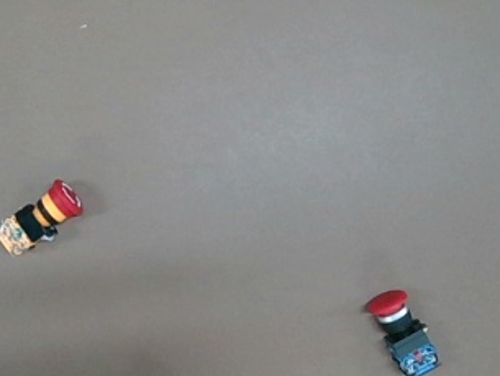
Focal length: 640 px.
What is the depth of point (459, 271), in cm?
60.5
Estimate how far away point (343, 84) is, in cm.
59.3
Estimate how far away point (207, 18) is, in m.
0.59
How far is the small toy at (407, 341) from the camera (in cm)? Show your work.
Physical size: about 8.3 cm
Edges: (383, 294), (425, 374)
Size in the image = sqrt((425 - 383)^2 + (374 - 294)^2) = 90 px
Distance = focal length * physical size / size in the image = 640 * 8.3 / 90 = 59.0 cm
